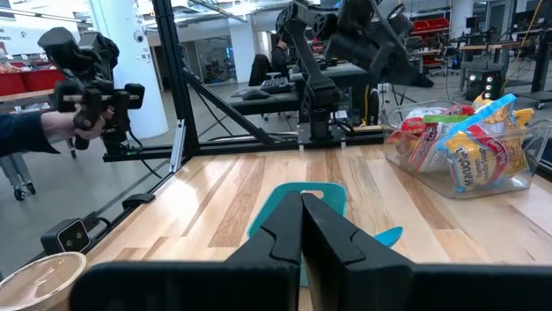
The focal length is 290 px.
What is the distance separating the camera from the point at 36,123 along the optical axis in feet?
1.624

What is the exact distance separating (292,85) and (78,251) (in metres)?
1.105

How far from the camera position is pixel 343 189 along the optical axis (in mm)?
397

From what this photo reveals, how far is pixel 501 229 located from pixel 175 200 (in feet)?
1.715

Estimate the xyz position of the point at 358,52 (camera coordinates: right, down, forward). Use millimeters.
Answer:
(155, -194, 539)

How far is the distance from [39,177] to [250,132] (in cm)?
369.9

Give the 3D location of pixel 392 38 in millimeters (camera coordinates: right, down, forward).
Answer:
(201, -203, 496)

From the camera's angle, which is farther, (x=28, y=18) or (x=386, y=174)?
(x=28, y=18)

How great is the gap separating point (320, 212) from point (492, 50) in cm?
614.4

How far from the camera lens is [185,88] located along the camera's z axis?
75.3 cm

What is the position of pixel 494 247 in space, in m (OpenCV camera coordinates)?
(0.263, 0.110, 0.344)

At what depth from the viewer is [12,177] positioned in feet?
8.992

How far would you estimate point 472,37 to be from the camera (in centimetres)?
470.9

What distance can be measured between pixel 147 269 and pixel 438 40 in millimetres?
5749

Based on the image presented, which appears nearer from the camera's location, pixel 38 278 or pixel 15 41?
pixel 38 278

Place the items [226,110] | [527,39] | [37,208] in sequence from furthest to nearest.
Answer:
[527,39] > [37,208] > [226,110]

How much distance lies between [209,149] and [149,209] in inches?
12.02

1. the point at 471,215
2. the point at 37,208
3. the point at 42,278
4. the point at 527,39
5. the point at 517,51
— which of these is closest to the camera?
the point at 42,278

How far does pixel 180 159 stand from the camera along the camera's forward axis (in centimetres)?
73.5

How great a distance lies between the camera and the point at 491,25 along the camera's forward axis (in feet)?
15.226

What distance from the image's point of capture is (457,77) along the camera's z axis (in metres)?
4.927

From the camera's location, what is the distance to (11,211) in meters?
2.506

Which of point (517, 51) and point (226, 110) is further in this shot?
point (517, 51)
